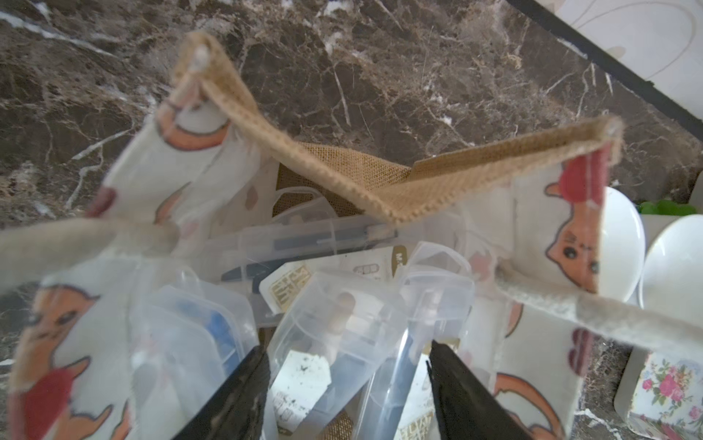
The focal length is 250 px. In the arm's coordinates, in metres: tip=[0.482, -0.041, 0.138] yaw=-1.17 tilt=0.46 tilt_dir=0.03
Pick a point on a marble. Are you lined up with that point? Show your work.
Marble: pixel (406, 81)
Where the gripper would land: (345, 348)
Error right in the image ≈ 0.071 m
Error up in the image ≈ 0.157 m
Image right, in the arm's axes = (cos(yaw), sin(yaw)) = (cos(-1.17), sin(-1.17)) = (0.390, -0.921)
Image up, in the arm's axes = (-sin(yaw), cos(yaw)) = (0.921, 0.390)
Move = error right * image right + error up * image up = 0.071 * (0.390, -0.921) + 0.157 * (0.921, 0.390) = (0.172, -0.004) m
Target = tip + move = (0.482, -0.041) + (0.172, -0.004) = (0.654, -0.045) m
Distance to move = sqrt(0.172^2 + (-0.004)^2) = 0.172 m
Lined up (within 0.02 m)? 0.172 >= 0.02, so no
